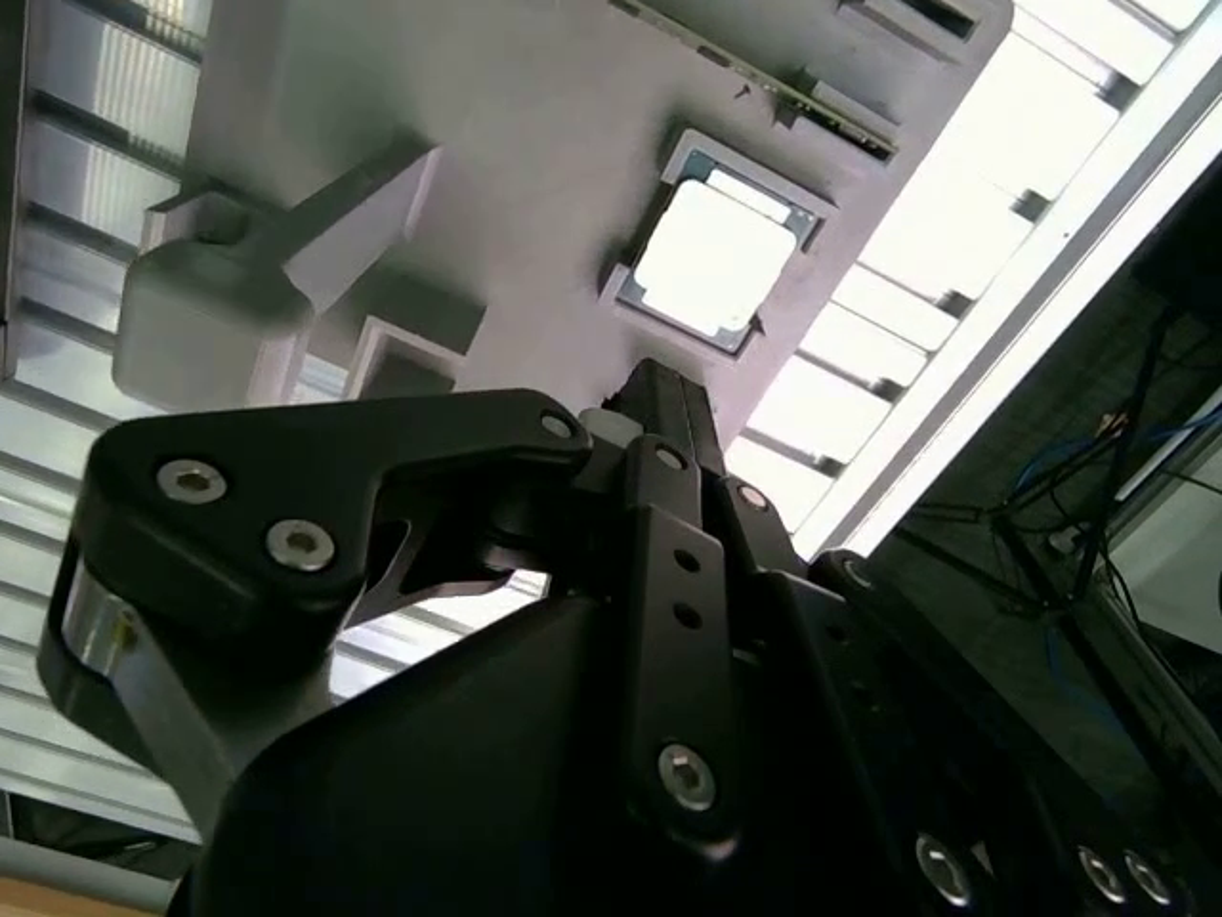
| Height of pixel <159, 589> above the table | 21 centimetres |
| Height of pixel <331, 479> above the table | 19 centimetres |
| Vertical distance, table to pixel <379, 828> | 23 centimetres |
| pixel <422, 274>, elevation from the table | 0 centimetres |
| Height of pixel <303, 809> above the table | 23 centimetres |
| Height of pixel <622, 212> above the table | 0 centimetres |
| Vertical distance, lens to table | 26 centimetres |
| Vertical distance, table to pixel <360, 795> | 23 centimetres |
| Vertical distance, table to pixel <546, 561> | 17 centimetres |
